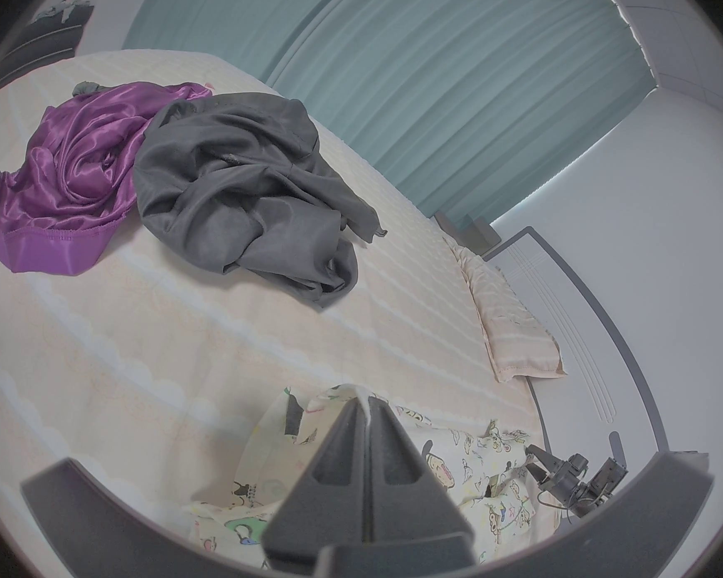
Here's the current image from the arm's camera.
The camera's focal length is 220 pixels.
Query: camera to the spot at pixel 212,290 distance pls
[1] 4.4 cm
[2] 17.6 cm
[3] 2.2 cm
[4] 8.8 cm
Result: 2
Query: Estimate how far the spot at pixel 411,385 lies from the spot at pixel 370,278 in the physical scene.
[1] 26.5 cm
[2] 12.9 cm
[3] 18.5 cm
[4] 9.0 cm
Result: 3
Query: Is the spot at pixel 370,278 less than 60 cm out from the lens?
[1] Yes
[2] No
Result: 1
